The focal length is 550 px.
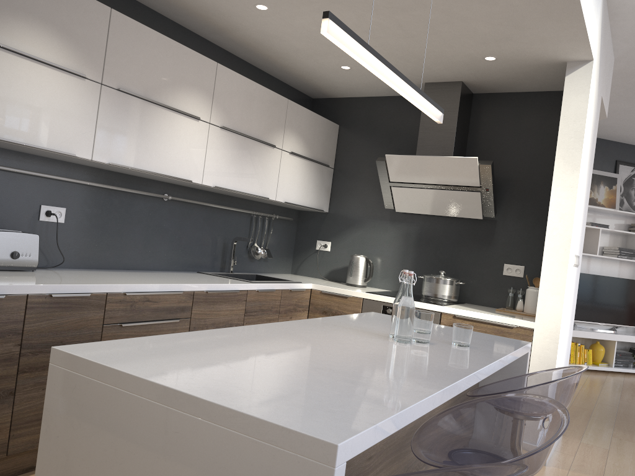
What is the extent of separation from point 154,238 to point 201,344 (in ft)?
7.37

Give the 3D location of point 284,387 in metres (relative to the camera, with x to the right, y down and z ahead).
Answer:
(-0.07, 0.33, 1.23)

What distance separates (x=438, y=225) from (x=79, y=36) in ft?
9.48

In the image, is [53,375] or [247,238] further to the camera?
[247,238]

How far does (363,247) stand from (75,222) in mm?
2400

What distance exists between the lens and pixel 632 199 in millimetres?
7360

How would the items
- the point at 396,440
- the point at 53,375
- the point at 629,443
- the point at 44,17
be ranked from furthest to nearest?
1. the point at 629,443
2. the point at 44,17
3. the point at 396,440
4. the point at 53,375

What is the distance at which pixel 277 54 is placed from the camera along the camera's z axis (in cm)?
402

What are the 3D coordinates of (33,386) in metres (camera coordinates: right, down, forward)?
(-1.23, 0.64, 2.38)

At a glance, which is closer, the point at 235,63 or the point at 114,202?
the point at 114,202

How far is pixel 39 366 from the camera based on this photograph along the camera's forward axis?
2399 millimetres

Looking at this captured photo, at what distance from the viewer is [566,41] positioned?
3150 millimetres

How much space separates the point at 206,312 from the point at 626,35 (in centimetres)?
365

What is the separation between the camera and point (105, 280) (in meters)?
2.81

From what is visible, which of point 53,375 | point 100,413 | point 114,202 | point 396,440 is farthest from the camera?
point 114,202

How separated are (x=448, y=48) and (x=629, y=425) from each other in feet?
11.2

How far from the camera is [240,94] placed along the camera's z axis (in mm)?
3769

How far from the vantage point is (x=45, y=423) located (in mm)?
1323

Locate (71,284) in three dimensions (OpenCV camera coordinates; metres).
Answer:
(-1.12, 0.21, 2.50)

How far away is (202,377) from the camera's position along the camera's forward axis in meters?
1.23

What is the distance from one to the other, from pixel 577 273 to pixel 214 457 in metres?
3.48

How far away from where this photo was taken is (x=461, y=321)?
3678mm

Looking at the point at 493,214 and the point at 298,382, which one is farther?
the point at 493,214
